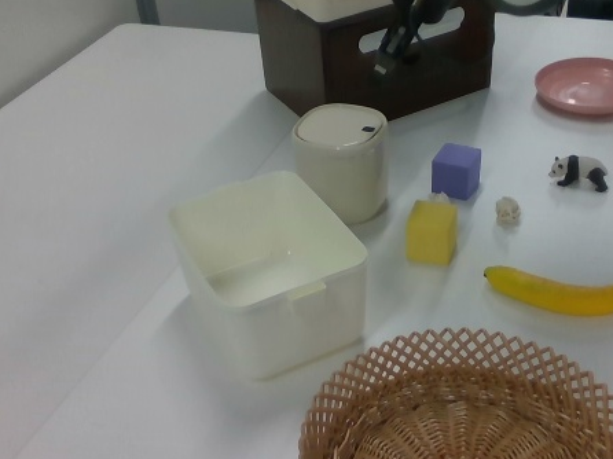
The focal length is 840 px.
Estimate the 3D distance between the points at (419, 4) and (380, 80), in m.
0.142
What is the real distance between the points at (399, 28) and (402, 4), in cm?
3.0
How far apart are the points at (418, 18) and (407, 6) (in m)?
0.021
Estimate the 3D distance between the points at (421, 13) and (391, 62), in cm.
7.7
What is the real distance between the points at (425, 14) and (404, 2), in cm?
3.0
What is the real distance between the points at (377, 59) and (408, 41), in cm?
4.7
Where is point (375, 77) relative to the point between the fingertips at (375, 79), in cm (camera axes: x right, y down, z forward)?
-0.1, 0.1, -1.6
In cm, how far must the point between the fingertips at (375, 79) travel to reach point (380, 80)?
1.9
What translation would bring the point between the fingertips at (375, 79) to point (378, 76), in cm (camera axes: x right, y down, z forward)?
0.3, 0.0, -2.1
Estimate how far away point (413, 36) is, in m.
1.085
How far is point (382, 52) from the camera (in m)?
1.072
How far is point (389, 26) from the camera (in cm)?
108.9
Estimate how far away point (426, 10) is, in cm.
104.0
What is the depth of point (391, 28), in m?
1.089
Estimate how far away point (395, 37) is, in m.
1.064
